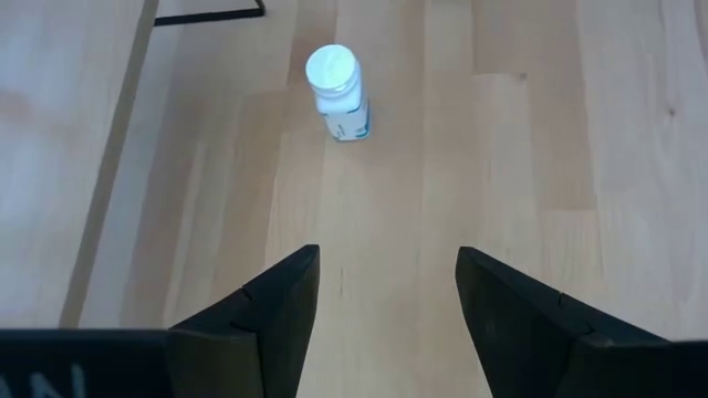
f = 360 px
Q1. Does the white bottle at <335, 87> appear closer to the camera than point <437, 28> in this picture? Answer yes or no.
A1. yes

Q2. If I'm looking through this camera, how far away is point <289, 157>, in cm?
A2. roughly 35.2 cm

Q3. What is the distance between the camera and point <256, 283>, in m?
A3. roughly 0.079 m

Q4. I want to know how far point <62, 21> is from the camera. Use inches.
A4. roughly 9.6 in

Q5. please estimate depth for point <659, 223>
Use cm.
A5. roughly 27.8 cm

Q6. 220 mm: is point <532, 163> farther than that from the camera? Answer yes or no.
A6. yes

